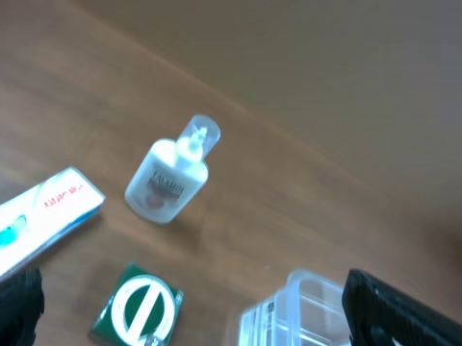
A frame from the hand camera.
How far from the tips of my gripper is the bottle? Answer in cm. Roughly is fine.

21 cm

